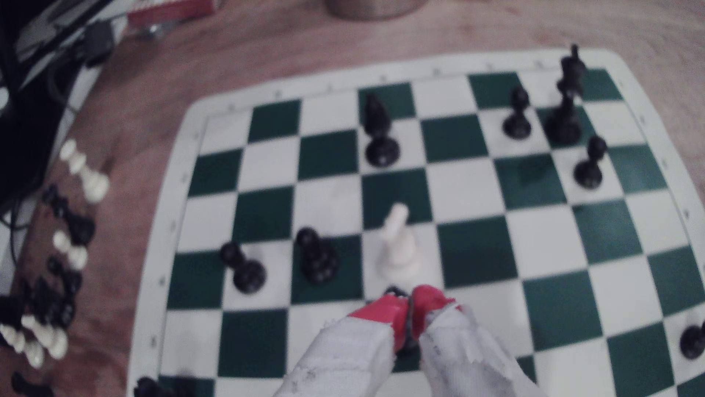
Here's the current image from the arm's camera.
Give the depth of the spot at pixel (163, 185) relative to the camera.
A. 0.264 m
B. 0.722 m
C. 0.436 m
A.
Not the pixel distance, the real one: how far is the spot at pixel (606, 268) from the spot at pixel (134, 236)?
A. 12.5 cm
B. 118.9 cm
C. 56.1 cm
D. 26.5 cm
D.
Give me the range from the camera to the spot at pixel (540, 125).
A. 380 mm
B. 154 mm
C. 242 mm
C.
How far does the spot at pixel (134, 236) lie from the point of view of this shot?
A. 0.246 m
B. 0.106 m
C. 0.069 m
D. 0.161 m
A.
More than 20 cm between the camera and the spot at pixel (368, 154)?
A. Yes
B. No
A.
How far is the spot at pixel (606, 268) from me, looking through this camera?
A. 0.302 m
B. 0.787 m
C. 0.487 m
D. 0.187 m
D.
